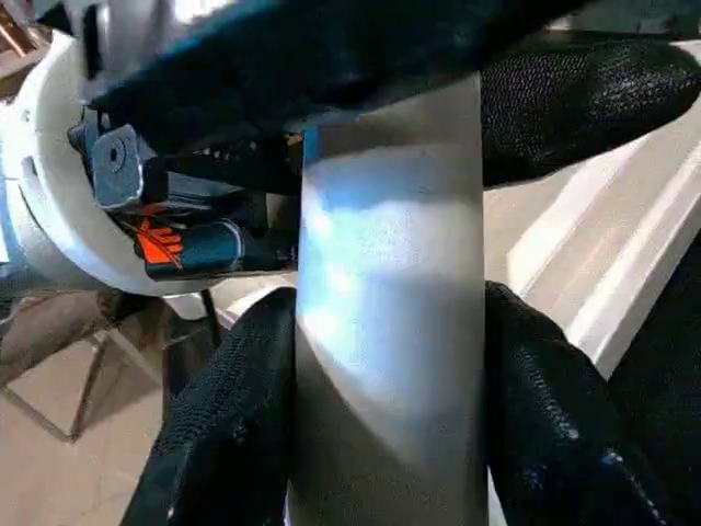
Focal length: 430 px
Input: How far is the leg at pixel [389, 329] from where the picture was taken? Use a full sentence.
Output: The camera is separated from the leg at pixel [389, 329] by 7.9cm.
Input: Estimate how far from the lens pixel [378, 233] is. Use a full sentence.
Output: Looking through the camera, pixel [378, 233] is about 8.2cm away.
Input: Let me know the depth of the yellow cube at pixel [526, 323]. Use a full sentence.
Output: There isn't a yellow cube in this view.
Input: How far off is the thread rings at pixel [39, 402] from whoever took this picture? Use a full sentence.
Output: The camera can't see the thread rings from here.
